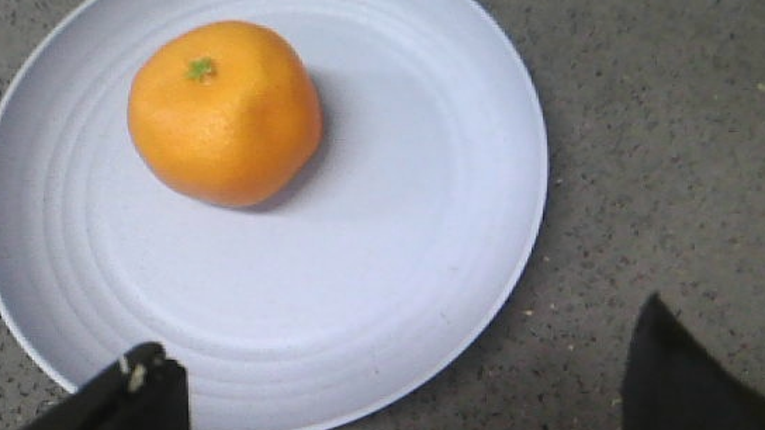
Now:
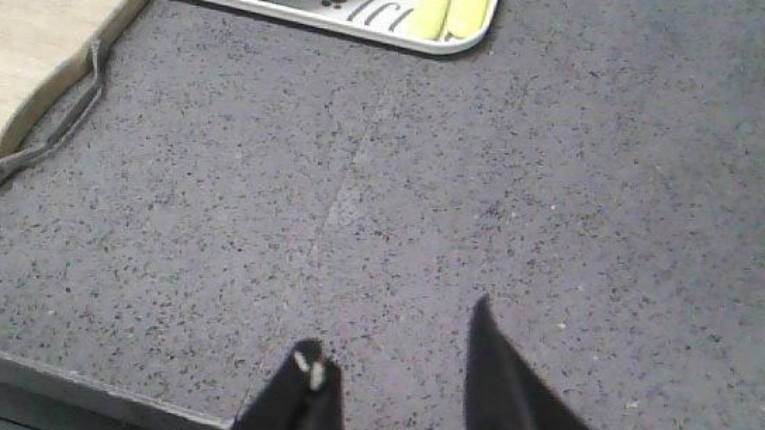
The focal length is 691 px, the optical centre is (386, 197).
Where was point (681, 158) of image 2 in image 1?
[652, 59]
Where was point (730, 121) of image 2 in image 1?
out of view
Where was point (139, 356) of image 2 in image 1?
out of view
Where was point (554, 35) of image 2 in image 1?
out of view
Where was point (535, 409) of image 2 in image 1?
on the gripper
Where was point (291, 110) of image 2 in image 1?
hidden
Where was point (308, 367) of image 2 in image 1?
on the gripper
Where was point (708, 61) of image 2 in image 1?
out of view
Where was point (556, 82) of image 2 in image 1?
out of view
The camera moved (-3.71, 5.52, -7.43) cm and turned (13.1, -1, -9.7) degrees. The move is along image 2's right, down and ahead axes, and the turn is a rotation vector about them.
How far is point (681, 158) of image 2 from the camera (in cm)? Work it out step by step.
Match in image 1: (652, 59)
Lens distortion: small
With the camera's turn undone = (652, 59) rotated by (-13.1, 1, 9.7) degrees = (669, 265)
Shift in y = 265 - 158 = 107 px
Pixels from centre = 265 - 197 = 68 px
Depth = (focal length × move down - pixels from centre × move ahead) / shift = (691 × 5.52 - 68 × (-7.43)) / 107 = (3814.32 - (-505.24)) / 107 = 4319.56 / 107 = 40.4 cm
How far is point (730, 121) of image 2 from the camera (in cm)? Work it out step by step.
Match in image 1: out of view, so can't triangulate
Estimated depth ≈ 42.1 cm
